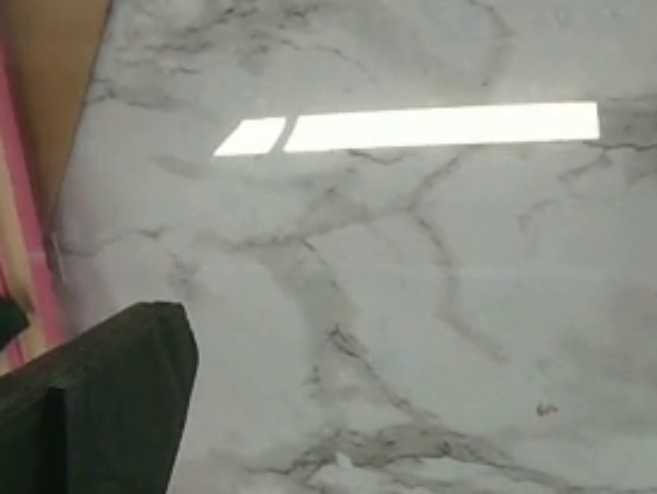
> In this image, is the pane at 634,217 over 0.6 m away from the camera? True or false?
false
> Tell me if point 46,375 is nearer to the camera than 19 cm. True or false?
true
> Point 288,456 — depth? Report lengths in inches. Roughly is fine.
approximately 14 in
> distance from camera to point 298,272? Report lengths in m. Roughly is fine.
approximately 0.31 m
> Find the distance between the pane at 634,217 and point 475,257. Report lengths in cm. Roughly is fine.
approximately 5 cm
